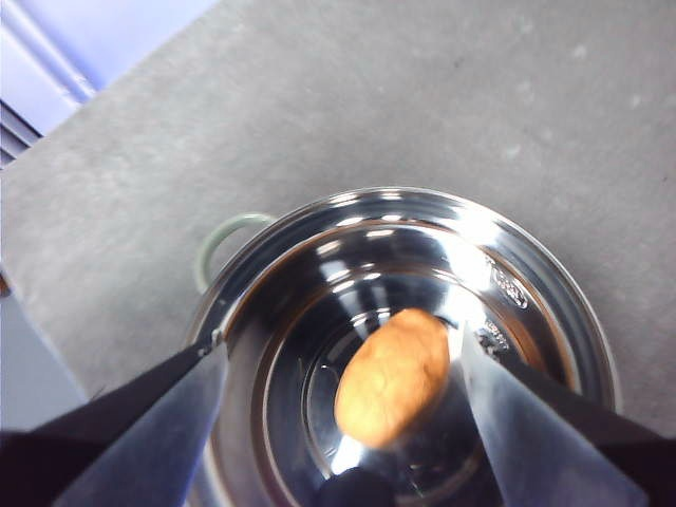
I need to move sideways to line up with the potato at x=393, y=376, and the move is 1.1 inches to the right.
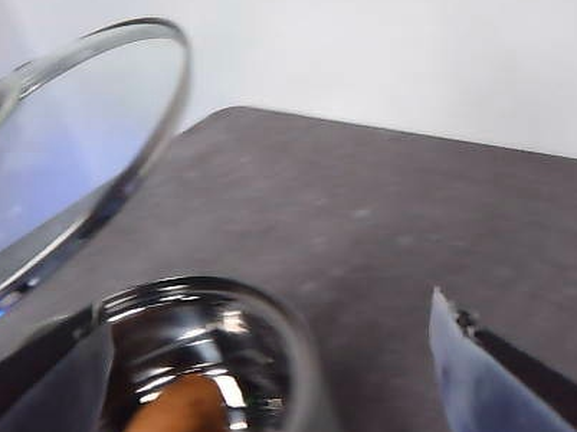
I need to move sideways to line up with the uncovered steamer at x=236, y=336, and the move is 1.2 inches to the left.
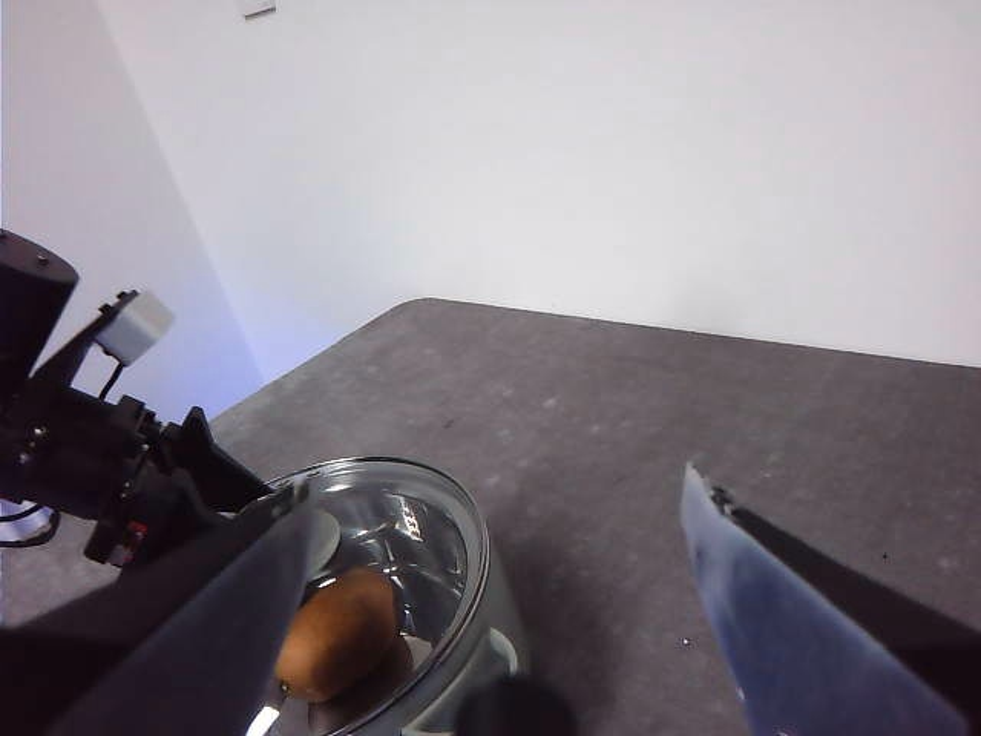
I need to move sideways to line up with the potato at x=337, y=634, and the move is 4.0 inches to the left.
